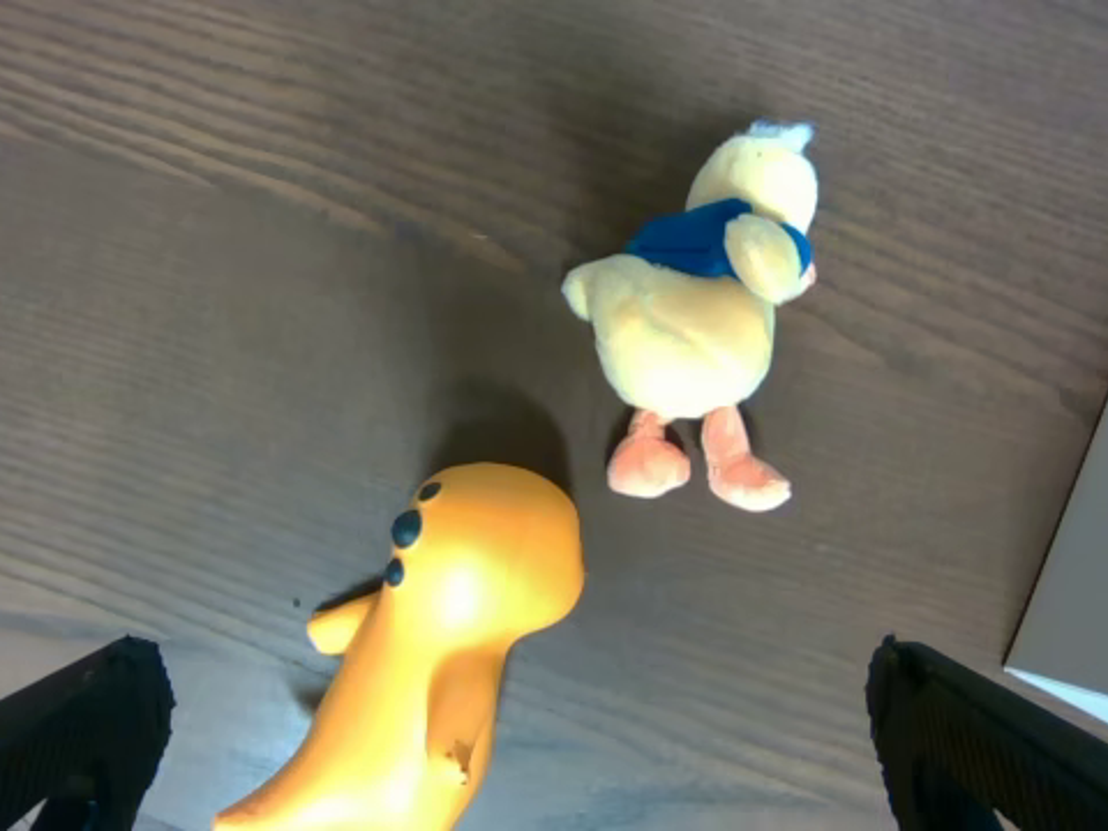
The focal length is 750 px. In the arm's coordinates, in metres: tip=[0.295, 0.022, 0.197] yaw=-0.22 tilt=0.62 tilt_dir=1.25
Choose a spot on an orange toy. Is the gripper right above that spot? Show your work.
Orange toy: pixel (483, 575)
Spot straight below the gripper: (473, 594)
Offset right in the image: about 0.003 m
Offset up in the image: about 0.006 m
Image right, in the arm's axes = (cos(yaw), sin(yaw)) = (cos(-0.22), sin(-0.22)) = (0.976, -0.218)
Image up, in the arm's axes = (-sin(yaw), cos(yaw)) = (0.218, 0.976)
Move = offset right * image right + offset up * image up = 0.003 * (0.976, -0.218) + 0.006 * (0.218, 0.976) = (0.004, 0.005) m
New position = tip + move = (0.295, 0.022) + (0.004, 0.005) = (0.299, 0.027) m
Distance to move = sqrt(0.004^2 + 0.005^2) = 0.006 m
Lined up (within 0.02 m)? 0.006 < 0.02, so yes
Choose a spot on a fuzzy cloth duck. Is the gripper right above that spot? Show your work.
Fuzzy cloth duck: pixel (677, 301)
Spot straight below the gripper: (473, 594)
Offset right in the image: about 0.066 m
Offset up in the image: about 0.098 m
Image right, in the arm's axes = (cos(yaw), sin(yaw)) = (cos(-0.22), sin(-0.22)) = (0.976, -0.218)
Image up, in the arm's axes = (-sin(yaw), cos(yaw)) = (0.218, 0.976)
Move = offset right * image right + offset up * image up = 0.066 * (0.976, -0.218) + 0.098 * (0.218, 0.976) = (0.086, 0.081) m
New position = tip + move = (0.295, 0.022) + (0.086, 0.081) = (0.381, 0.103) m
Distance to move = sqrt(0.086^2 + 0.081^2) = 0.118 m
Lined up (within 0.02 m)? 0.118 >= 0.02, so no
